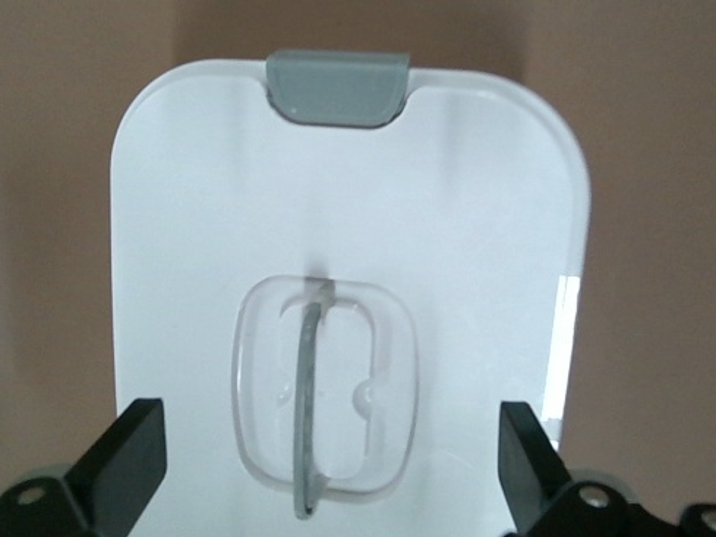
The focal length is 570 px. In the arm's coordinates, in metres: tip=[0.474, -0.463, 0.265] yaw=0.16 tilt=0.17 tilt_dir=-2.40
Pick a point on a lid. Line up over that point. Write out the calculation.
Lid: at (344, 277)
Spot straight below the gripper: (380, 300)
Gap right in the picture ~ -0.017 m
Gap up in the picture ~ 0.011 m
Picture right, in the arm's axes = (cos(yaw), sin(yaw)) = (cos(0.16), sin(0.16)) = (0.987, 0.159)
Picture up, in the arm's axes = (-sin(yaw), cos(yaw)) = (-0.159, 0.987)
Move = gap right * picture right + gap up * picture up = -0.017 * (0.987, 0.159) + 0.011 * (-0.159, 0.987) = (-0.019, 0.008) m
Goal = tip + move = (0.474, -0.463) + (-0.019, 0.008) = (0.455, -0.455) m
Distance to move = sqrt((-0.019)**2 + 0.008**2) = 0.021 m
Lined up already (within 0.02 m)? 0.021 >= 0.02, so no
